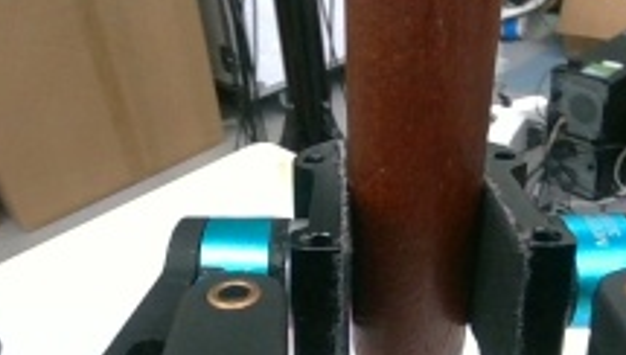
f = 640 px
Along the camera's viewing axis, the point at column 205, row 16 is 8ft out.
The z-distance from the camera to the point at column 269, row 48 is 7ft.
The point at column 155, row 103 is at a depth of 7ft.
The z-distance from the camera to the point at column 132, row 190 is 7ft.
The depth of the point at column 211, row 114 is 7ft.
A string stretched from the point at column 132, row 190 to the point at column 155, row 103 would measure 1ft.
